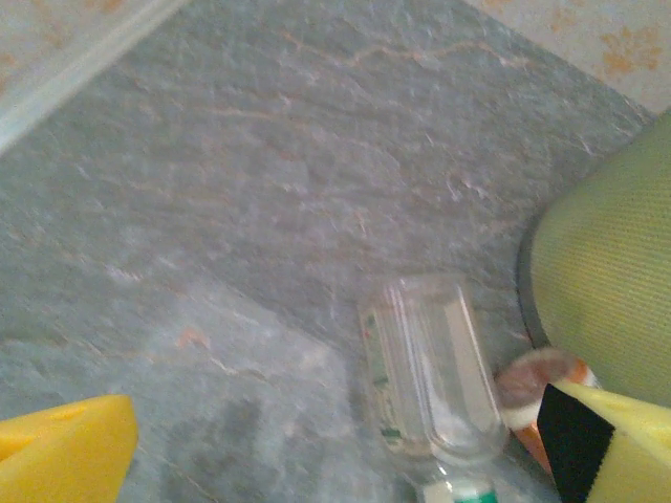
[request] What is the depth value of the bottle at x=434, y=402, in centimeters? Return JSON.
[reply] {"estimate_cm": 23.2}
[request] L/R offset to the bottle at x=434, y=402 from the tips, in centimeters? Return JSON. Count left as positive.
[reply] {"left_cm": -5.6}
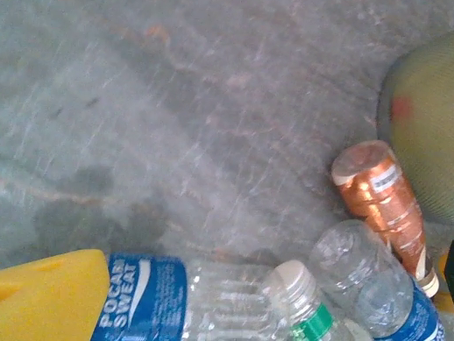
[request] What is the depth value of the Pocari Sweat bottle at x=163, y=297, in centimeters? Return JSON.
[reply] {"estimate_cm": 19.3}
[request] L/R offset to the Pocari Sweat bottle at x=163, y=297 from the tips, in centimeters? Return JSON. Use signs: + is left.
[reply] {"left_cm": 6.3}
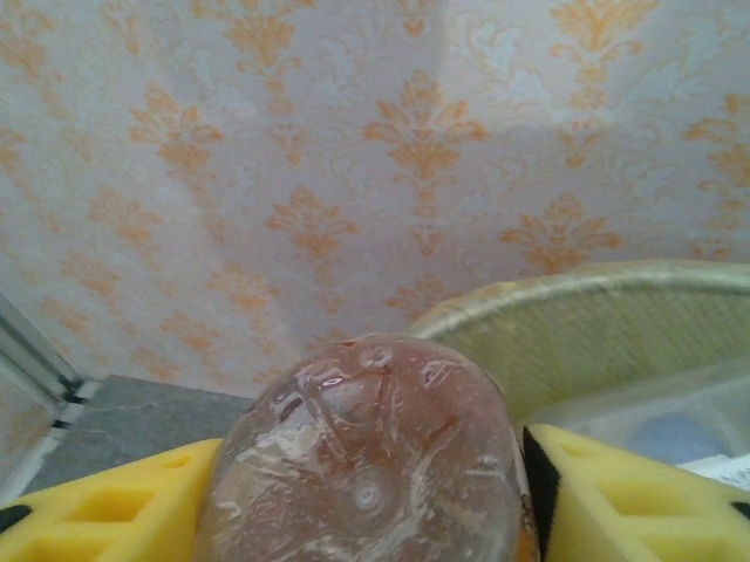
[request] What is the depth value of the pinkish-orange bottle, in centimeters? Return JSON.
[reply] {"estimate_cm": 7.0}
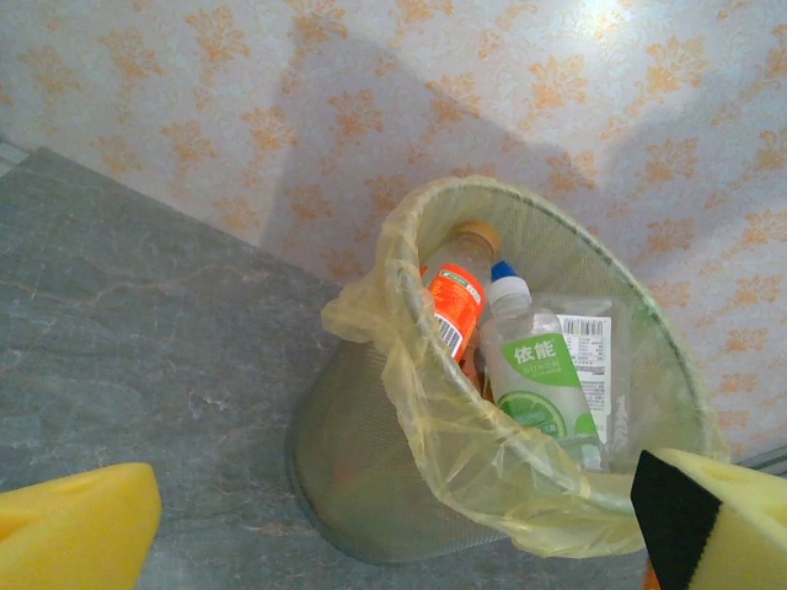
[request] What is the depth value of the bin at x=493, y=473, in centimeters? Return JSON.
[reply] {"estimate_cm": 24.2}
